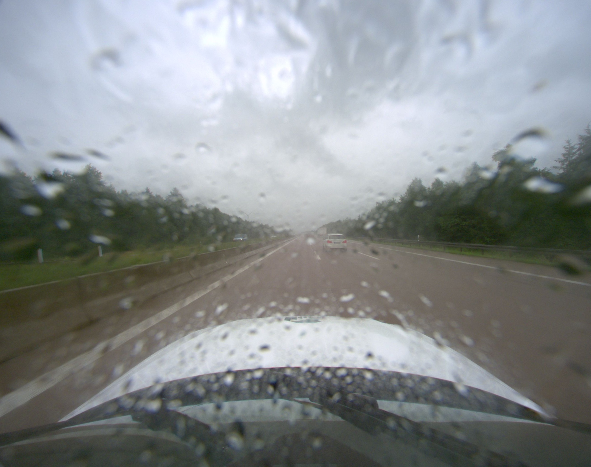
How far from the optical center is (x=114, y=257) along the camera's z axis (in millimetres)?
6600

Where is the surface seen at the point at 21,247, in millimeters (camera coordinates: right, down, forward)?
(-45362, 2519, 36071)

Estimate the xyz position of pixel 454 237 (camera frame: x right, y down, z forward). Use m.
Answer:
(27.43, 1.01, 39.22)

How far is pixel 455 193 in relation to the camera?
1570 inches

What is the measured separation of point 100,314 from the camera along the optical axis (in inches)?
160

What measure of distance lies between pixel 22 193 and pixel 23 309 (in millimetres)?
53423

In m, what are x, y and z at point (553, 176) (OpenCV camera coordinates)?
(30.20, -6.56, 26.36)

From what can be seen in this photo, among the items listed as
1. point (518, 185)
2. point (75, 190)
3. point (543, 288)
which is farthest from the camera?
point (75, 190)

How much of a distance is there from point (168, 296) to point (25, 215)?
5153 centimetres

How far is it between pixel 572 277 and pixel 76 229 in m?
62.5

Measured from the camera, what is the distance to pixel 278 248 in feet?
78.9

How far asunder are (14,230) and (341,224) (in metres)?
51.2

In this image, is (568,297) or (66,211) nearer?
(568,297)

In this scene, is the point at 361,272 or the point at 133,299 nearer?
the point at 133,299

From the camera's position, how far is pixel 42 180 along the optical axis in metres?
42.5

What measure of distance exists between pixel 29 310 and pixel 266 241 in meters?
20.0

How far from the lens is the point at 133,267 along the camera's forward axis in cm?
515

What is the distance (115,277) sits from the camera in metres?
4.58

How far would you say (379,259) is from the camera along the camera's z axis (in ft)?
43.4

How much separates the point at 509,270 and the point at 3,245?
56.9m

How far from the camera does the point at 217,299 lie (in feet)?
17.2

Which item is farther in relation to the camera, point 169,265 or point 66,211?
point 66,211

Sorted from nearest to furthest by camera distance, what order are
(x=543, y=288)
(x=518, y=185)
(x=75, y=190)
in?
1. (x=543, y=288)
2. (x=518, y=185)
3. (x=75, y=190)
